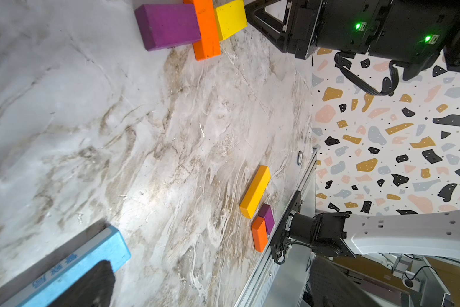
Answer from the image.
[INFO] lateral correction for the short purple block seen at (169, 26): left
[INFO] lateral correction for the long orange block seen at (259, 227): right
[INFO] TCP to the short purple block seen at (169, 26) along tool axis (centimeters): 13.5
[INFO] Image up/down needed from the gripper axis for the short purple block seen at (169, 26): up
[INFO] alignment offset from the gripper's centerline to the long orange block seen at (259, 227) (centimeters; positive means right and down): [8.9, 18.7]
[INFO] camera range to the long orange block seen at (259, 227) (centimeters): 36.6
